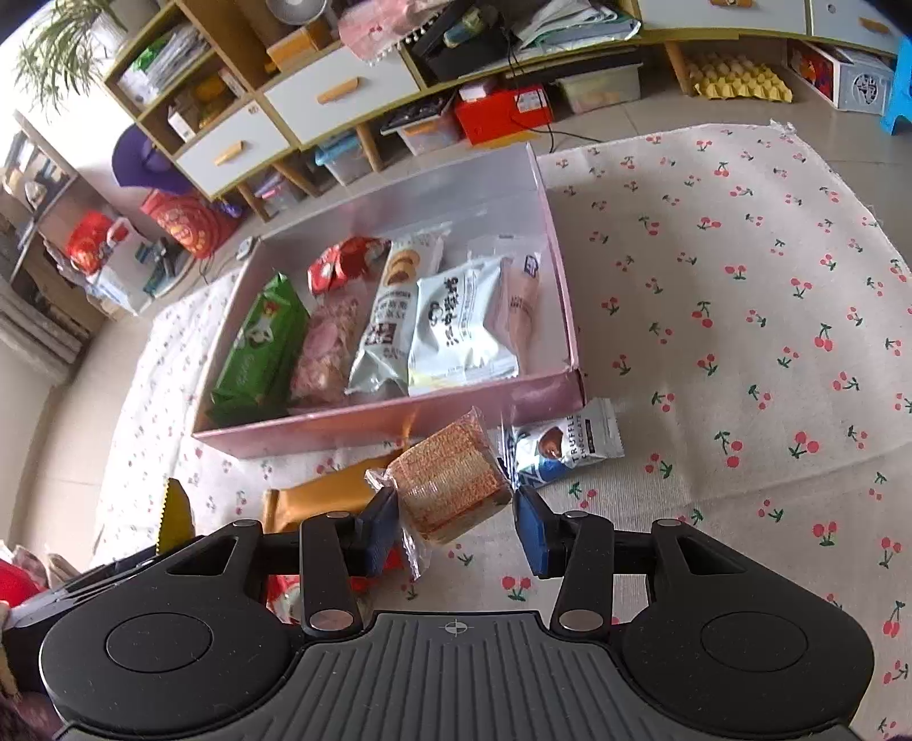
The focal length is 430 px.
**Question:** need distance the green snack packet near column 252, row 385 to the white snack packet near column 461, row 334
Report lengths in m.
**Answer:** 0.136 metres

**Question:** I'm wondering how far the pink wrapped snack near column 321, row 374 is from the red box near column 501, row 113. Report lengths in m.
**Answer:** 0.929 metres

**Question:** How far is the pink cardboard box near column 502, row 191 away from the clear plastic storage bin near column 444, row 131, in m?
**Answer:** 0.836 metres

